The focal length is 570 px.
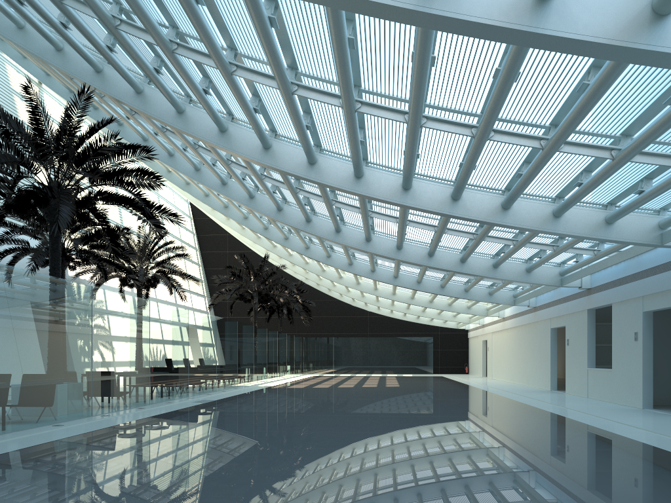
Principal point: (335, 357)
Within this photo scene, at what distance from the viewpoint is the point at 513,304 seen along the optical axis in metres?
22.7

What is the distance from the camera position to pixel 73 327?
10889mm

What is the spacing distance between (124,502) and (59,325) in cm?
668

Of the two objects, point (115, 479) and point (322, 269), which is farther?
point (322, 269)

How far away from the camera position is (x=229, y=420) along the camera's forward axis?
1120 cm

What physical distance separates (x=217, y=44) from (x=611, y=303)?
11.9m

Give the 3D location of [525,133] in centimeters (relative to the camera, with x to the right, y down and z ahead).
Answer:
(262, -309, 788)

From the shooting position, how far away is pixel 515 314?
2630cm

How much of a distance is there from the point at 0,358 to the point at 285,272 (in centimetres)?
3429

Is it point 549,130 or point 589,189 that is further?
point 589,189

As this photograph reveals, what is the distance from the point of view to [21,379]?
30.7ft

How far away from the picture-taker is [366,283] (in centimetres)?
2929

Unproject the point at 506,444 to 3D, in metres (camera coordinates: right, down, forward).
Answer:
(2.45, 1.24, 8.15)

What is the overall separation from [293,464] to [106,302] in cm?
745

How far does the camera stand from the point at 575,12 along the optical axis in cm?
476

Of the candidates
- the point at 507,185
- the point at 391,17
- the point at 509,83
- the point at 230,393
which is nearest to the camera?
the point at 391,17

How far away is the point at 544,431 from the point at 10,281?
355 inches

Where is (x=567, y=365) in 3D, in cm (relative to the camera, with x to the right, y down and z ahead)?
(761, 26, 1878)

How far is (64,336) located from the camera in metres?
10.6

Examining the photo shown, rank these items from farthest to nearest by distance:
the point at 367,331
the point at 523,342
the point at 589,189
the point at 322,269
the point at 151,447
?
the point at 367,331 > the point at 322,269 > the point at 523,342 > the point at 589,189 > the point at 151,447

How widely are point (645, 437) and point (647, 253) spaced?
601 centimetres

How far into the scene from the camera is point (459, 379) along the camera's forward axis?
32.0 metres

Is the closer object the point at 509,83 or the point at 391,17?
the point at 391,17
